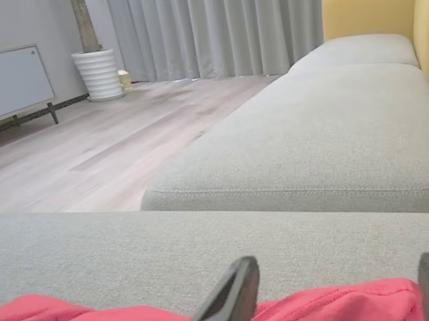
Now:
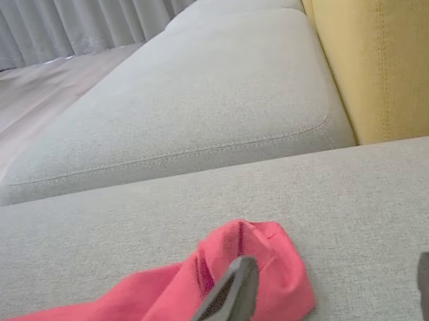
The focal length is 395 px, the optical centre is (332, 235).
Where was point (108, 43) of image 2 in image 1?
[230, 72]
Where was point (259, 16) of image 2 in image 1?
[382, 69]
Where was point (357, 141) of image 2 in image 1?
out of view
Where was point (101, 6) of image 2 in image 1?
[231, 39]
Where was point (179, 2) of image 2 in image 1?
[299, 44]
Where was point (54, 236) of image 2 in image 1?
[212, 251]
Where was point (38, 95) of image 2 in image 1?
[165, 108]
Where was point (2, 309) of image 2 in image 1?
[173, 310]
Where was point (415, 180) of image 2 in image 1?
out of view
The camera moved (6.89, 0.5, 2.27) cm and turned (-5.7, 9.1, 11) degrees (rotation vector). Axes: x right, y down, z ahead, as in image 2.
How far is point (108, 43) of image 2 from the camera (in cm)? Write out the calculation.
Same point in image 1: (230, 72)
Lens distortion: small
Without the rotation = (230, 72) rotated by (5.7, -9.1, -11) degrees = (116, 43)
Parallax in x = 116 - 108 = 8 px, too small to triangulate
Depth ≈ 338.9 cm
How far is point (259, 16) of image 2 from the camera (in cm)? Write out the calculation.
Same point in image 1: (382, 69)
Lens distortion: small
Without the rotation = (382, 69) rotated by (5.7, -9.1, -11) degrees = (282, 20)
Parallax in x = 282 - 259 = 23 px
Pixels from centre = 282 - 332 = -50 px
Depth = (focal length * move right - pixels from centre * move ahead) / parallax = (395 * 6.89 - (-50) * 2.27) / 23 = (2721.55 - (-113.5)) / 23 = 2835.05 / 23 = 123.3 cm
